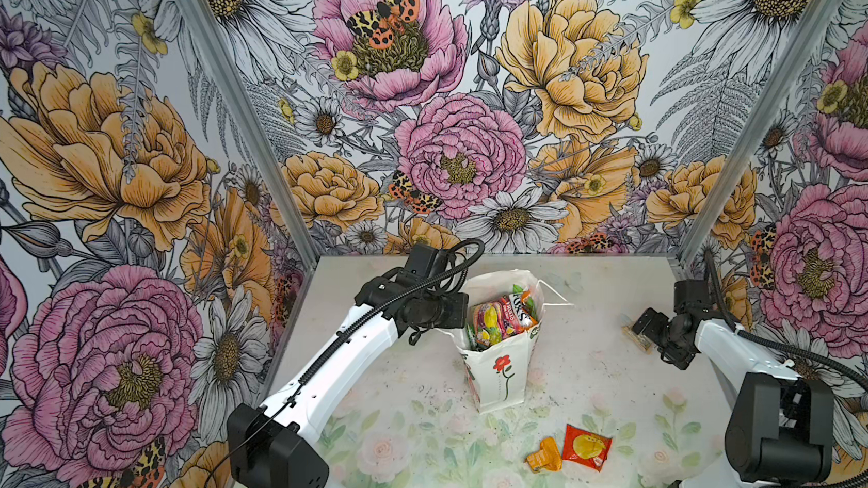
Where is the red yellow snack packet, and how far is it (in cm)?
(582, 448), 84.1 cm
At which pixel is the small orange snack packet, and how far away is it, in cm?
(549, 457), 83.9 cm
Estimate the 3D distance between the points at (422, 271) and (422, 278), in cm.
1.1
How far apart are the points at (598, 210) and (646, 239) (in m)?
0.221
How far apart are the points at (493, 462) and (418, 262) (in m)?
0.492
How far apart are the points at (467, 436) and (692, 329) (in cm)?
51.4
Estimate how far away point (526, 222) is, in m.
1.173
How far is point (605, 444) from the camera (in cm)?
85.2
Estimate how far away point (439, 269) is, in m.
0.625
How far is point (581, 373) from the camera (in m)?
0.987
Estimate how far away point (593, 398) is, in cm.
93.8
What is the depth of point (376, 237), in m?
1.208
